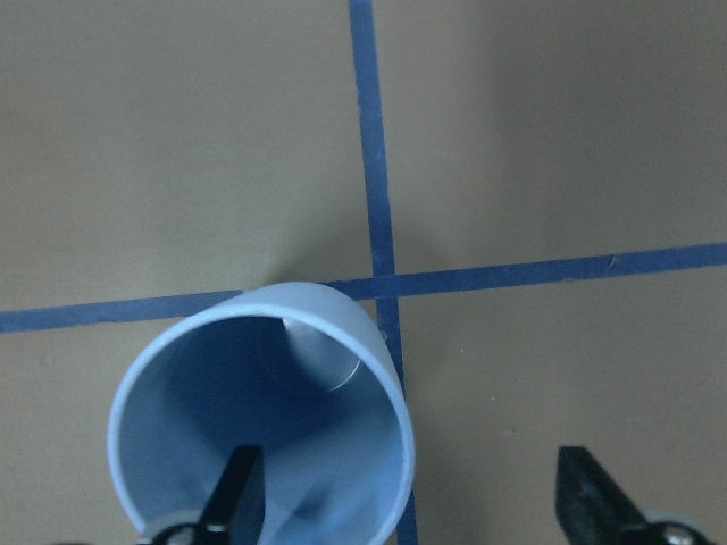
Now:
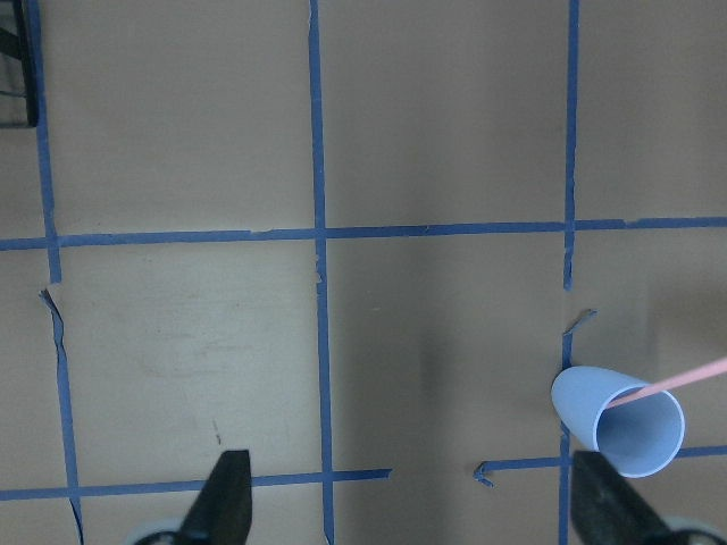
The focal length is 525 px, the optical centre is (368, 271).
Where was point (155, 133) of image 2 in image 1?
[31, 104]
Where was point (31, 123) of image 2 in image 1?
out of view
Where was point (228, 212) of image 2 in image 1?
[195, 257]
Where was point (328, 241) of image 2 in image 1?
[404, 302]
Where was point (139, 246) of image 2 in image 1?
[26, 337]
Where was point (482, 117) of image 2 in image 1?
out of view
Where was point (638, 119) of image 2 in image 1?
out of view
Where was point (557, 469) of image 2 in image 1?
out of view
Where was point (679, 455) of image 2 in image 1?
out of view
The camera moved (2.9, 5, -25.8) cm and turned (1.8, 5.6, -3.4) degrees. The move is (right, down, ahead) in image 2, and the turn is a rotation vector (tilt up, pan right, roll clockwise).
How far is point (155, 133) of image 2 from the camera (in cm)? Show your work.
Match in image 1: (31, 104)
Lens distortion: small
Without the rotation = (31, 104) rotated by (-1.8, -5.6, 3.4) degrees = (-31, 89)
Disparity in x = -31 - 155 = -186 px
Pixels from centre = -31 - 368 = -399 px
Depth = (focal length * move right - pixels from centre * move ahead) / disparity = (525 * 2.9 - (-399) * (-25.8)) / (-186) = (1522.5 - 10294.2) / (-186) = -8771.7 / (-186) = 47.2 cm
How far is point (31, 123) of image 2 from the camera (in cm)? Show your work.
Match in image 1: out of view, so can't triangulate
Depth by eye ~ 45.8 cm
